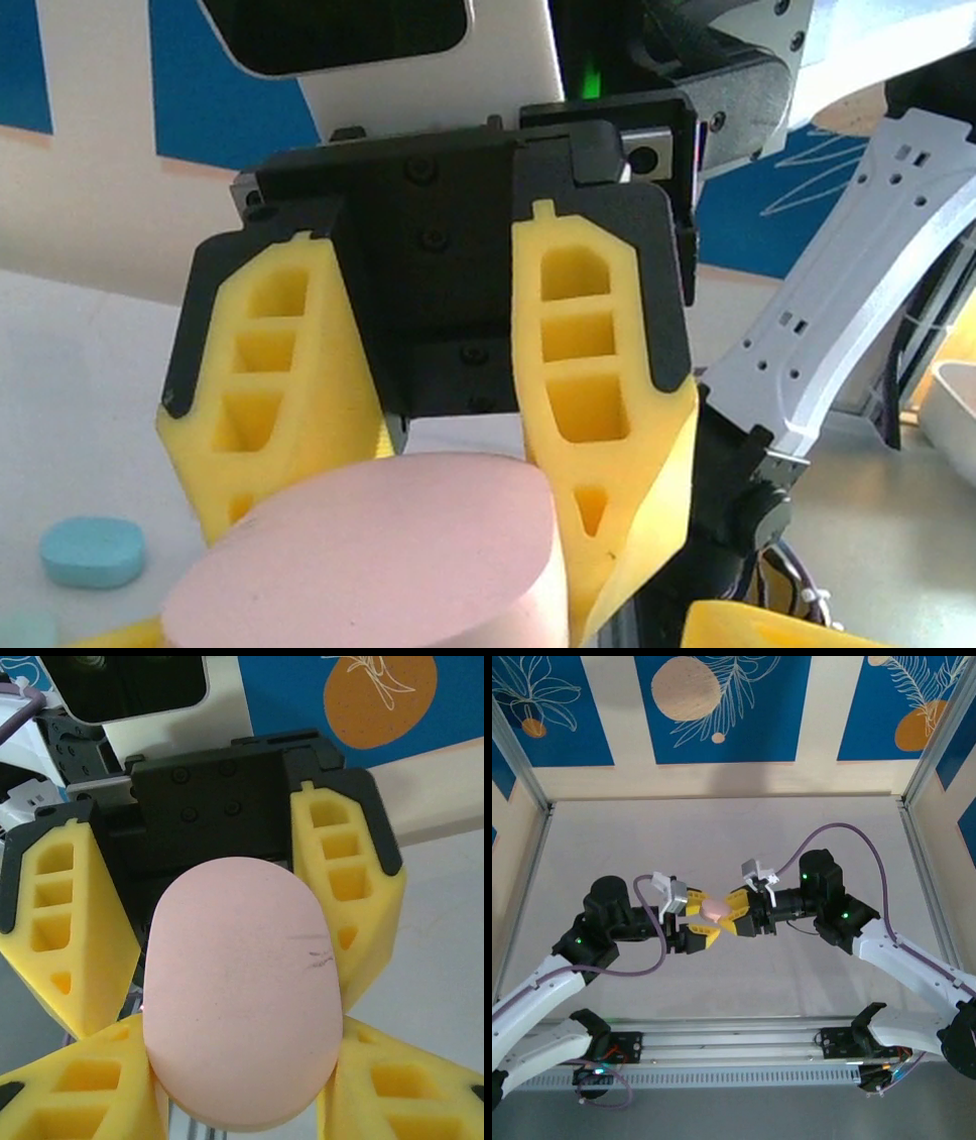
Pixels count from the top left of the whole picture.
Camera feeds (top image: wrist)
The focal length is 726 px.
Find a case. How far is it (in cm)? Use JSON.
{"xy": [369, 621], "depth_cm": 5.7}
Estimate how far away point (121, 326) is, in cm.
68.8
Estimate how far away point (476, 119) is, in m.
0.148
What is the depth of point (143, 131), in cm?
72.6
